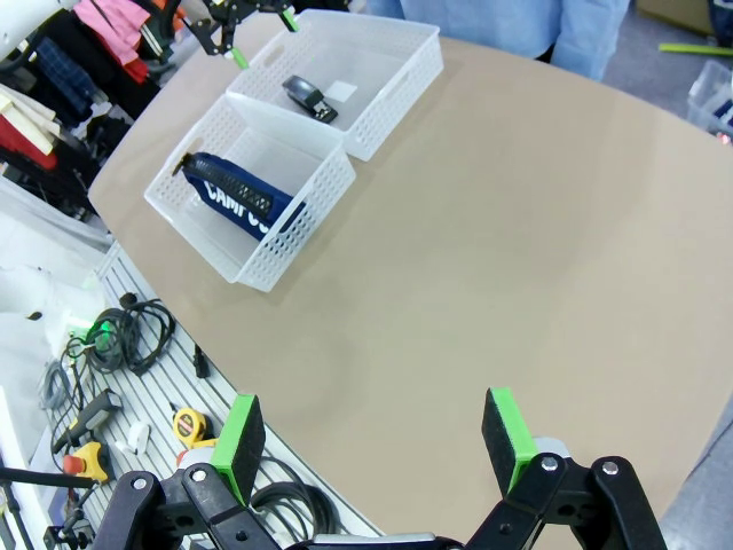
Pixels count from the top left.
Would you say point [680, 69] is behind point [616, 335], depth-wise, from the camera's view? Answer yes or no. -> yes
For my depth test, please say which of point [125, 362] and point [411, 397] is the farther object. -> point [125, 362]
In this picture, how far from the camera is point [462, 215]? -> 46.3 cm
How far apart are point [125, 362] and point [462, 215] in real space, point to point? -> 71.7 cm
